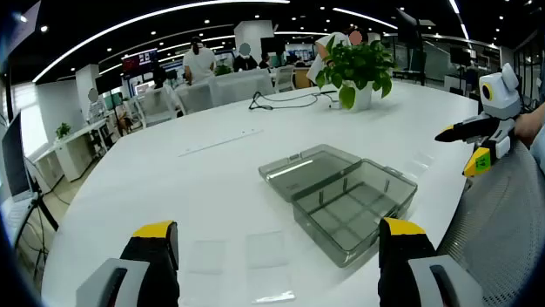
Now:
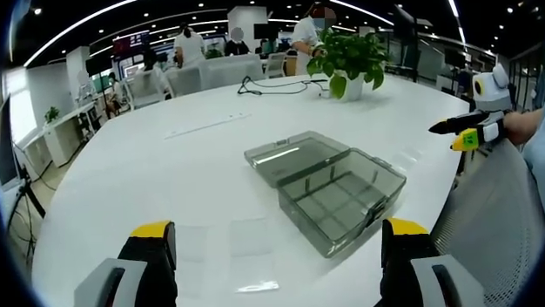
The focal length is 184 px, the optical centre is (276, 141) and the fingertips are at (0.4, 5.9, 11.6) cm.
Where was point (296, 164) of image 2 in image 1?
[310, 178]
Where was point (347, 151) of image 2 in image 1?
[359, 162]
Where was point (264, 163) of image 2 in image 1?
[277, 177]
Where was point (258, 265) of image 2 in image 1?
[275, 277]
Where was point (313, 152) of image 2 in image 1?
[326, 165]
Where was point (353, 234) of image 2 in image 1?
[366, 243]
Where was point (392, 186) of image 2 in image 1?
[404, 194]
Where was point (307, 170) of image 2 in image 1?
[321, 183]
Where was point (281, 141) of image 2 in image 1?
[294, 156]
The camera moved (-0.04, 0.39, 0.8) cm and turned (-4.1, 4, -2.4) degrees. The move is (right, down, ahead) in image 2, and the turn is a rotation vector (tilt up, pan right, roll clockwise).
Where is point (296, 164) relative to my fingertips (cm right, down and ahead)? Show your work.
Same point in image 1: (310, 178)
Lens distortion: small
With the camera's turn undone = (310, 178) rotated by (4.1, -4, 2.4) degrees = (295, 165)
Shift in x = 295 − 296 = -1 px, too small to triangulate
Depth by eye ≈ 30.5 cm
Right of the camera = (x − centre x) × depth / focal length = (296 − 276) × 30.5 / 184 = 3.3 cm
Down from the camera = (y − centre y) × depth / focal length = (164 − 141) × 30.5 / 184 = 3.8 cm
Offset = (right, down, depth) − fingertips = (3.3, 3.8, 30.5) − (0.4, 5.9, 11.6) = (2.9, -2.1, 18.9) cm
Would the fingertips close on that exact spot? no
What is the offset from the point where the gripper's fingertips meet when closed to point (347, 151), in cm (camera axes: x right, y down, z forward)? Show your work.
Same point in image 1: (359, 162)
Lens distortion: small
With the camera's turn undone = (359, 162) rotated by (4.1, -4, 2.4) degrees = (343, 151)
Shift in x = 343 − 347 = -4 px, too small to triangulate
Depth by eye ≈ 30.2 cm
Right of the camera ≈ 12.3 cm
Down from the camera ≈ 1.7 cm
Offset = (right, down, depth) − fingertips = (12.3, 1.7, 30.2) − (0.4, 5.9, 11.6) = (11.9, -4.2, 18.6) cm
Would the fingertips close on that exact spot? no
